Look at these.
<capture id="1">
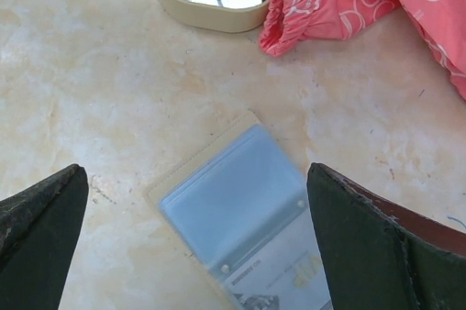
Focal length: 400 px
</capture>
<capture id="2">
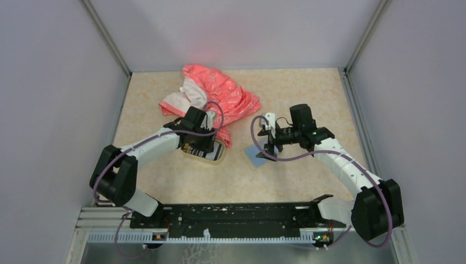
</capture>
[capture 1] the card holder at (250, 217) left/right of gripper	right
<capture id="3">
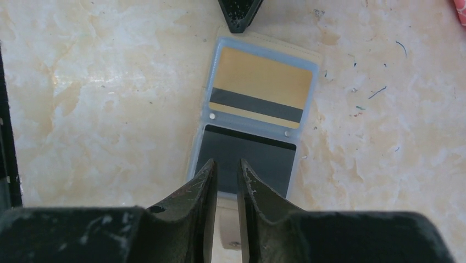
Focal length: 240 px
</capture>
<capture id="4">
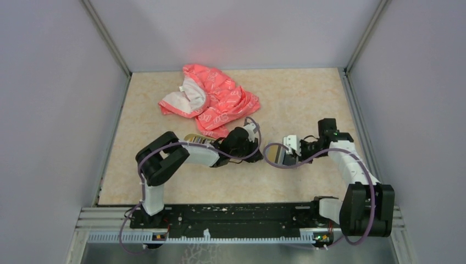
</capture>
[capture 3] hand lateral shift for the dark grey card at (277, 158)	right: 45 mm
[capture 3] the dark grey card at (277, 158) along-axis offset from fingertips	41 mm
